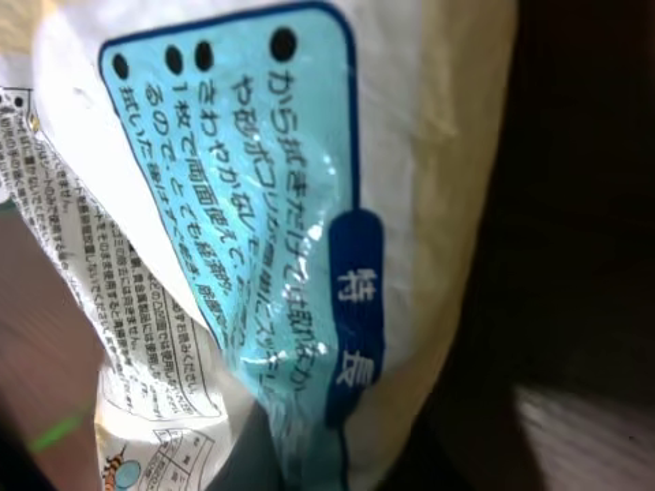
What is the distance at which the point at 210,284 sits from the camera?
0.076m

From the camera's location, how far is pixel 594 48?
6.1 centimetres

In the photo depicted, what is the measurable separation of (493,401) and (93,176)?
0.091 metres

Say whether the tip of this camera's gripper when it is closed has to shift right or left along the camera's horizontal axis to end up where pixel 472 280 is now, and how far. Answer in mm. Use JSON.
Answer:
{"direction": "right", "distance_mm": 29}

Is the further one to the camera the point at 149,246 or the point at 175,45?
the point at 149,246

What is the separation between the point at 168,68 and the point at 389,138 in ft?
0.108

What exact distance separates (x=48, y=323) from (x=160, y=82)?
202 mm

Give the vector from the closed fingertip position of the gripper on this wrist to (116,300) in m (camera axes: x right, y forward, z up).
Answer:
(-0.051, 0.015, 0.020)

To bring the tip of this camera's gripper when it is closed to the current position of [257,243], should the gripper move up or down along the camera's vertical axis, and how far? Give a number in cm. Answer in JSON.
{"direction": "up", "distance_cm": 3.5}

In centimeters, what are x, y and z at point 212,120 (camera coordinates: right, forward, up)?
(-1.6, 6.0, 1.7)

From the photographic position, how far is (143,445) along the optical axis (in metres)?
0.129

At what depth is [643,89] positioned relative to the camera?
2.35 inches

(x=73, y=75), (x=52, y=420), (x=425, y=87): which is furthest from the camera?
(x=52, y=420)

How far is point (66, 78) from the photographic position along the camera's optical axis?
0.248 feet

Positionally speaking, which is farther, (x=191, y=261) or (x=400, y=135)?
(x=191, y=261)

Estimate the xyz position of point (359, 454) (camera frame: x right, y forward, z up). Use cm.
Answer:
(0.4, 6.0, -2.9)

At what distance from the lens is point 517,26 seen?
64 mm

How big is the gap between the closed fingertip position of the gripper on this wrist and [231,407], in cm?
3.4

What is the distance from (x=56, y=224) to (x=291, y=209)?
3.02 inches

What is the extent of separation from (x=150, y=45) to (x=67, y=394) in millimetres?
243

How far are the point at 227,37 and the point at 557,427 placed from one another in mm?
89

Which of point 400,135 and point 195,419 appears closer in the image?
point 400,135

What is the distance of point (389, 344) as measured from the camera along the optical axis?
0.064m

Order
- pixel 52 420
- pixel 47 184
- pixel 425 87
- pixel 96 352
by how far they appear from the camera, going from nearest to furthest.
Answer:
pixel 425 87, pixel 47 184, pixel 96 352, pixel 52 420

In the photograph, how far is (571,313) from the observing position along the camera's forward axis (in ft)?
0.249

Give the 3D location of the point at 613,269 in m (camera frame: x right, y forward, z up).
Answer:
(0.045, 0.070, -0.004)

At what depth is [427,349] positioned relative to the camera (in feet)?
0.220
